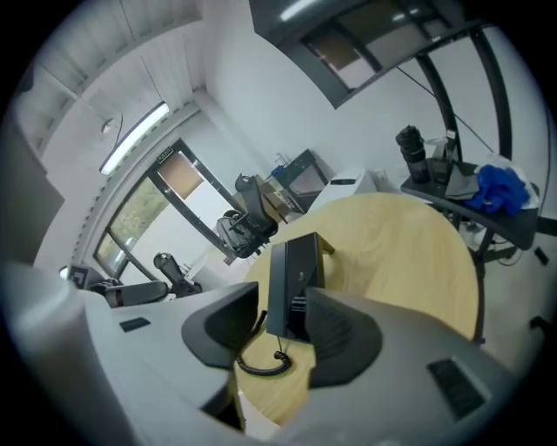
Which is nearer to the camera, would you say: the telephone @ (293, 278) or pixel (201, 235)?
The telephone @ (293, 278).
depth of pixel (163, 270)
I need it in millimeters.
1063 mm.
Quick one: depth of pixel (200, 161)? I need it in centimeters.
195.1 cm.
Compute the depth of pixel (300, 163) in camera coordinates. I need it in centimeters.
113.6 cm.
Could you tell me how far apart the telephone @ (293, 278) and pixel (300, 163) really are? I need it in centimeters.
112.2 cm.
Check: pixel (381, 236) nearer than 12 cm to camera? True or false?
False.
